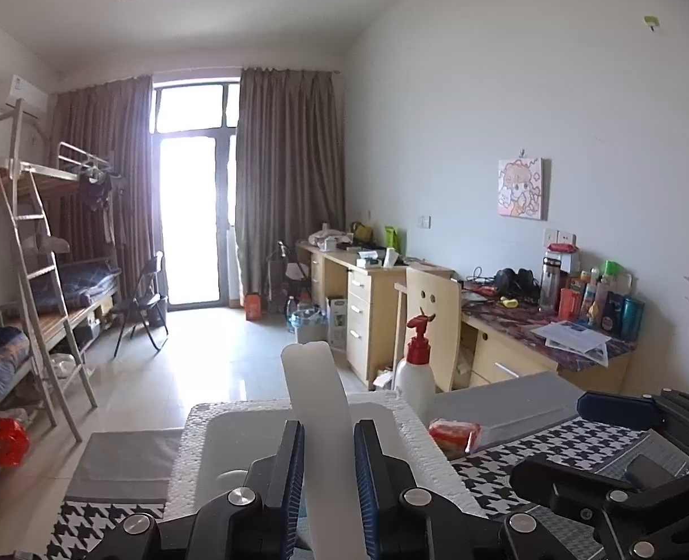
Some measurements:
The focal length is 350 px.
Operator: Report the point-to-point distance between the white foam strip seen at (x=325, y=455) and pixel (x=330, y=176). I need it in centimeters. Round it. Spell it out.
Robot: three hundred eighty-six centimetres
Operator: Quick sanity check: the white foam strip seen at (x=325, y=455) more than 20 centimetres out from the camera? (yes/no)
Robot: no
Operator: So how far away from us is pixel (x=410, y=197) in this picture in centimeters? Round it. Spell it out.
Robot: two hundred fifty-four centimetres
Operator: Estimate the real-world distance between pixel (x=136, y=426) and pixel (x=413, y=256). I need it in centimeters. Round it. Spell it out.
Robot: two hundred fifteen centimetres
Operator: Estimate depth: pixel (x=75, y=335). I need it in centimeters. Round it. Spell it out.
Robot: two hundred twenty-one centimetres
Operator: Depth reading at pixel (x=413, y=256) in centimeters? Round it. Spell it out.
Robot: two hundred fifty-three centimetres
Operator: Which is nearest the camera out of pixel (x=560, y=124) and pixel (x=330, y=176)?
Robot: pixel (x=560, y=124)
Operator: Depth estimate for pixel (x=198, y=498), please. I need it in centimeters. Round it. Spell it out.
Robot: fifteen centimetres
